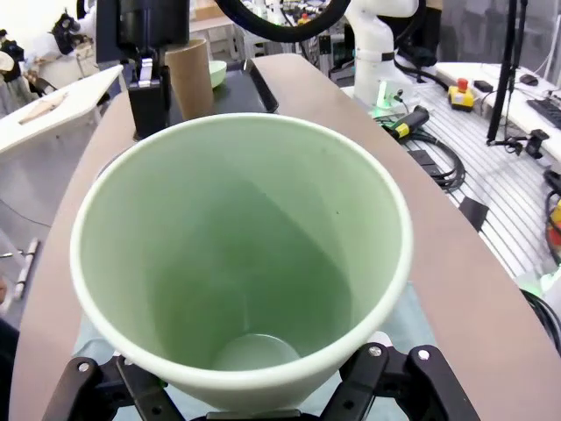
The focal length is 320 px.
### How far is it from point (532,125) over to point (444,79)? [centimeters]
41.3 cm

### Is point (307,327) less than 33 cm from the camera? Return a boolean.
true

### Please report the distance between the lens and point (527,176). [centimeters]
61.5 cm

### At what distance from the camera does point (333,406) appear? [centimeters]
7.6 cm

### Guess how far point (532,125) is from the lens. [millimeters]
678 mm

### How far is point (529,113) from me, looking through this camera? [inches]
28.6 in

